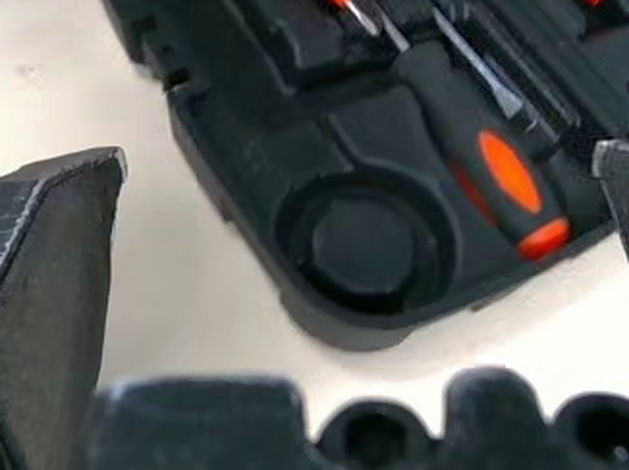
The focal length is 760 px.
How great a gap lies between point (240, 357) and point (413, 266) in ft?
0.201

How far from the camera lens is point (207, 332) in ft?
0.776

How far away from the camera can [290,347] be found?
0.784ft

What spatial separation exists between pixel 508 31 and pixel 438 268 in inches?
4.36

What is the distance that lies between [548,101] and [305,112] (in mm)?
93

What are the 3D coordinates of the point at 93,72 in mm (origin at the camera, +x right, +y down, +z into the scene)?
(-82, -61, 278)

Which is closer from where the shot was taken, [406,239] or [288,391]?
[288,391]

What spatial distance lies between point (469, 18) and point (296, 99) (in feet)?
0.279

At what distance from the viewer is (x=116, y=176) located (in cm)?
11.3

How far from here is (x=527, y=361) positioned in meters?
0.249

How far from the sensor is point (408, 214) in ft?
0.840

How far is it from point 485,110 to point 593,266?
6.7cm

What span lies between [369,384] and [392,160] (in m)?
0.074

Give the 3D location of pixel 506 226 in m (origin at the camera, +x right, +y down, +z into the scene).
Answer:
(0.064, -0.003, 0.256)

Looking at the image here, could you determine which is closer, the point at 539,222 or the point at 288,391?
the point at 288,391

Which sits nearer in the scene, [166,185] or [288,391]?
[288,391]

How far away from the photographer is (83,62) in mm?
279

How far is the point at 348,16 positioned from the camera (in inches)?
11.46

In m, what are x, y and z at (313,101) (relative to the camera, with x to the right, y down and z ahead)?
(0.000, -0.049, 0.273)

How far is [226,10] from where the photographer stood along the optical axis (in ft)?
0.951

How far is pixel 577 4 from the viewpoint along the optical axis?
32.2cm
